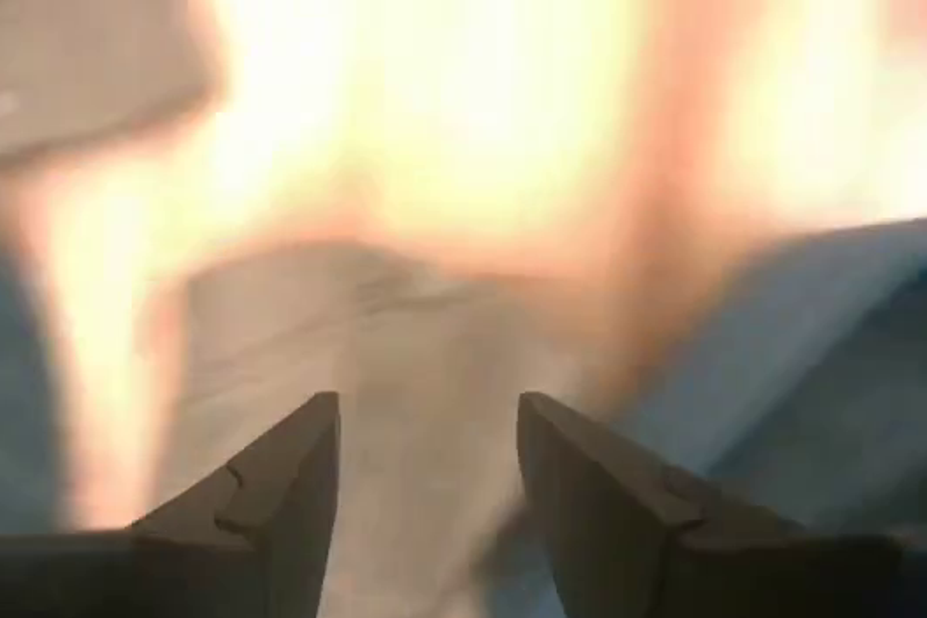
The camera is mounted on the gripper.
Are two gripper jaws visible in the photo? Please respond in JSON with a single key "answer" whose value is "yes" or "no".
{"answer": "yes"}
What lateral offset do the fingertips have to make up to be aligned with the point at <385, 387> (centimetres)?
left 0.9
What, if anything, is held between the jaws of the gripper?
Nothing appears to be held between the jaws.
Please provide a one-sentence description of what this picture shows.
The picture shows a blurry close-up view past two dark gripper jaws toward greyish-tan and blue-grey surfaces, with very bright, pale yellow and orange areas across the top and down the left side.
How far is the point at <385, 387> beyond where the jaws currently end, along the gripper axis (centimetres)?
12.7
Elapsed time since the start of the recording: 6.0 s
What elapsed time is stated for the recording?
6.0 s
